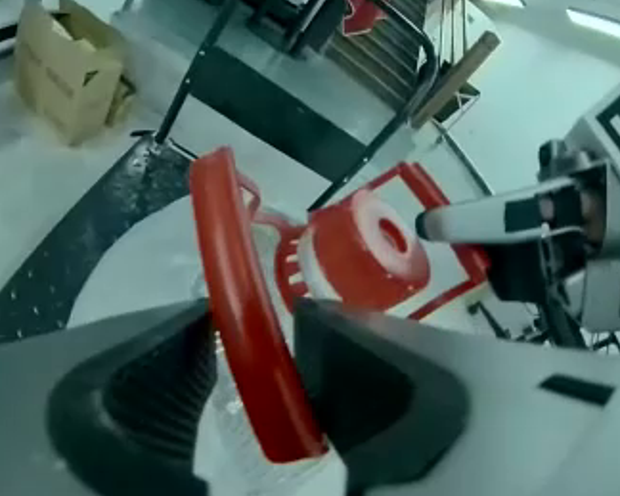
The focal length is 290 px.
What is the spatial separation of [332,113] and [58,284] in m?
1.494

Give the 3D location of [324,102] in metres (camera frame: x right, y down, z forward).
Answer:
(0.106, -0.845, 1.568)

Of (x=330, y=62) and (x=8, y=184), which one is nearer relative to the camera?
(x=8, y=184)

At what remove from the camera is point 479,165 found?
3501mm

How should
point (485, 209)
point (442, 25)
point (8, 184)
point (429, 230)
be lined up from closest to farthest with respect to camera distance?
1. point (485, 209)
2. point (429, 230)
3. point (8, 184)
4. point (442, 25)

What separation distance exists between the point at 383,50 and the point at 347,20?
1786 mm

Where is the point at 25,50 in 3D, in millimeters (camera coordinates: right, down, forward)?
(-892, -562, 496)

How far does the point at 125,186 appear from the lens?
2.014ft

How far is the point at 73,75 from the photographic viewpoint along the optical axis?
1.739 ft

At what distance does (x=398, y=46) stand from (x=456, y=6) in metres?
1.171

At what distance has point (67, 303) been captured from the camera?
44.0cm

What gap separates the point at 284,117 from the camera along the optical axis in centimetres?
64.4

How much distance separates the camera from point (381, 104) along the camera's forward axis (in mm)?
2589

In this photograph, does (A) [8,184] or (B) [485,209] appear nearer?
(B) [485,209]

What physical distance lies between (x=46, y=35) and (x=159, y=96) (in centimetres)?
51.7

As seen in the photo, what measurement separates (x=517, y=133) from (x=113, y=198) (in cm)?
413.0

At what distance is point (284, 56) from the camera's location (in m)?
1.634

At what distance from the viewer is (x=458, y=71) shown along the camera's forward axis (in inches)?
96.30

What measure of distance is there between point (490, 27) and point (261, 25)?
172.33 inches

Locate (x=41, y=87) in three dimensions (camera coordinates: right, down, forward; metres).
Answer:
(-0.842, -0.453, 0.571)

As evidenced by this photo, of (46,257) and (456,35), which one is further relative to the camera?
(456,35)

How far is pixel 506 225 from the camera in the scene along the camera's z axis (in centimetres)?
19.1

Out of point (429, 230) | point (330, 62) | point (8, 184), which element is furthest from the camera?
point (330, 62)
